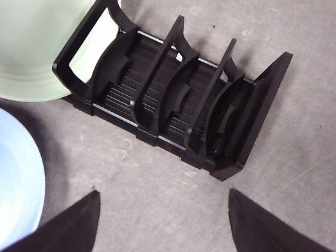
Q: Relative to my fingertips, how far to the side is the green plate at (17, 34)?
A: left: 14.1 cm
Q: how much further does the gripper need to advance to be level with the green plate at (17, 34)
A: 19.0 cm
